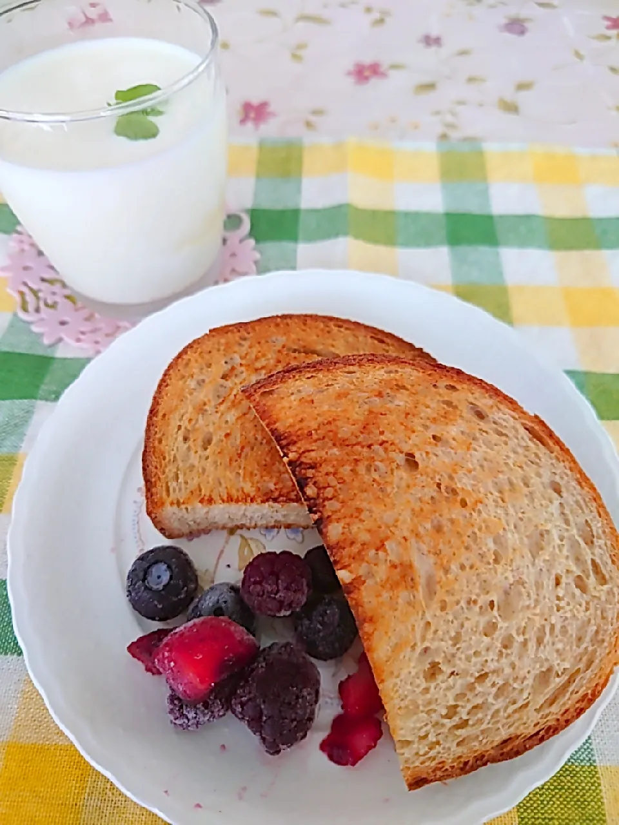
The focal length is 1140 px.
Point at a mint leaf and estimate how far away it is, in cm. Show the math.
Position in the image: (137, 118)
Edges: (136, 139), (140, 83)
Span in pixels = sqrt((140 - 136)^2 + (139 - 83)^2) = 56 px
Actual span ≈ 1.5 cm
Depth = focal length * actual span / span in pixels = 1140 * 1.5 / 56 = 30.5 cm
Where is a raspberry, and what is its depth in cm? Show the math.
Position in the image: (278, 696)
Edges: (270, 753), (286, 642)
Span in pixels = sqrt((286 - 270)^2 + (753 - 642)^2) = 112 px
Actual span ≈ 2.6 cm
Depth = focal length * actual span / span in pixels = 1140 * 2.6 / 112 = 26.5 cm
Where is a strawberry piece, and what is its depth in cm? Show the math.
Position in the image: (204, 655)
Edges: (164, 675), (248, 633)
Span in pixels = sqrt((248 - 164)^2 + (675 - 633)^2) = 94 px
Actual span ≈ 2.2 cm
Depth = focal length * actual span / span in pixels = 1140 * 2.2 / 94 = 26.7 cm
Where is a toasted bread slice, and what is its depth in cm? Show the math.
Position in the image: (224, 427)
Edges: (157, 528), (318, 315)
Span in pixels = sqrt((318 - 157)^2 + (528 - 315)^2) = 267 px
Actual span ≈ 7.4 cm
Depth = focal length * actual span / span in pixels = 1140 * 7.4 / 267 = 31.6 cm
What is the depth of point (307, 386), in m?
0.305
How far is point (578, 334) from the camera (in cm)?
36.1
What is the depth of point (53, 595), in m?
0.293
